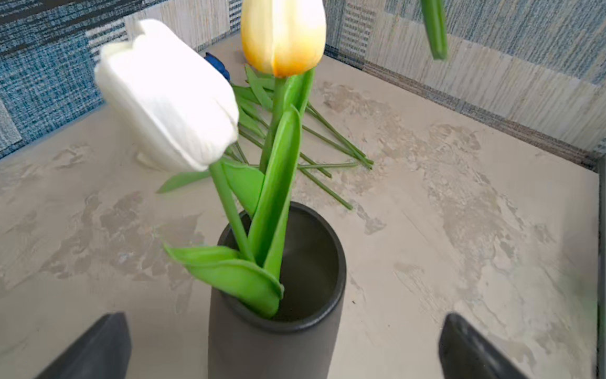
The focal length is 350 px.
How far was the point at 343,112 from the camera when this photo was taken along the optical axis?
0.624 m

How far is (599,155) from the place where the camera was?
0.637m

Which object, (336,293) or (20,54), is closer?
(336,293)

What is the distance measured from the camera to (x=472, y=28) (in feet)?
2.013

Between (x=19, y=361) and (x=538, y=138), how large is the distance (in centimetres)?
79.9

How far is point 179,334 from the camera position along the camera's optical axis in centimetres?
37.2

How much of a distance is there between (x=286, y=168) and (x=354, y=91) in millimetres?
541

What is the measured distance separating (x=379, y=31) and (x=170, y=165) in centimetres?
70.4

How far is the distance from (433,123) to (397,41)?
0.624 feet

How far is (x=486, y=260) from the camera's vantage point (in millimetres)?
472

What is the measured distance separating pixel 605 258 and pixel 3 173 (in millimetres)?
799

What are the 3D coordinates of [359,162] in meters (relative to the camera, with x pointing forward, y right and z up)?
(0.551, 0.084, 0.043)

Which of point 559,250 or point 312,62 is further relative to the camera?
point 559,250

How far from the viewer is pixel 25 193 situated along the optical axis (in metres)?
0.444

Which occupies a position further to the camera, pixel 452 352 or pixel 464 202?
pixel 464 202

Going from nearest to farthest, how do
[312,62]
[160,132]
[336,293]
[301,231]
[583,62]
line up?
[160,132] → [312,62] → [336,293] → [301,231] → [583,62]

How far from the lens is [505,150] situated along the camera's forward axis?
23.90 inches

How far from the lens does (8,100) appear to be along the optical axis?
46.8cm

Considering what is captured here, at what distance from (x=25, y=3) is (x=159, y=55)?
0.514 meters

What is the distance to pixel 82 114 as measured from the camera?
1.880 ft

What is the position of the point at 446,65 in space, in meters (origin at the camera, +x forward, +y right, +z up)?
(0.680, 0.277, 0.229)

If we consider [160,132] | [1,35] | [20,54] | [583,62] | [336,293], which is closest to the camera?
[160,132]

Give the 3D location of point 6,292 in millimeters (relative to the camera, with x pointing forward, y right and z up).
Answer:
(372, -314, -100)
